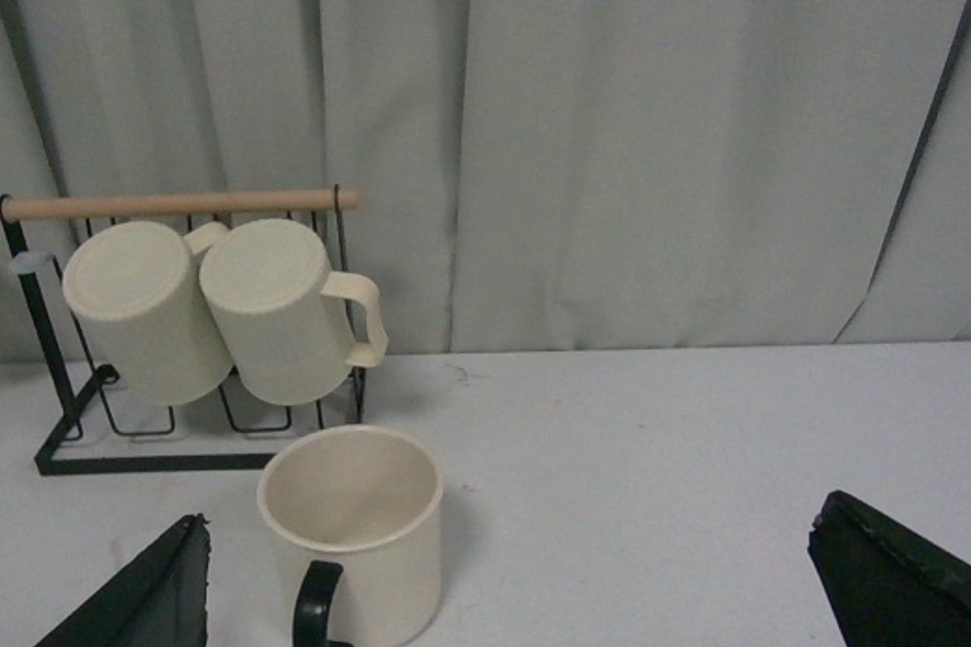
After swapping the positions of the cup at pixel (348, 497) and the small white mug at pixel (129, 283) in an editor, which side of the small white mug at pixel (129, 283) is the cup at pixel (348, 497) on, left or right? left
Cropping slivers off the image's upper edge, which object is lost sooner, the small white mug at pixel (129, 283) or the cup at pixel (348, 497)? the small white mug
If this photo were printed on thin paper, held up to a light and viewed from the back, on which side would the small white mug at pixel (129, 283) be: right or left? right
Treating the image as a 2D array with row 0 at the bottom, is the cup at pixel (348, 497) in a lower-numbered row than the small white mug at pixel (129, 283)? yes
